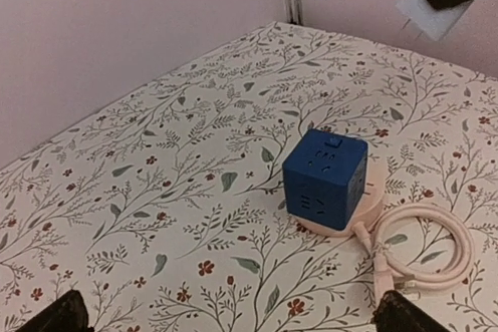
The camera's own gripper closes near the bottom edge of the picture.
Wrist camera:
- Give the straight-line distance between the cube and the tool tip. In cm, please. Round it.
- From the end effector fingertips to the cube it is 19 centimetres.
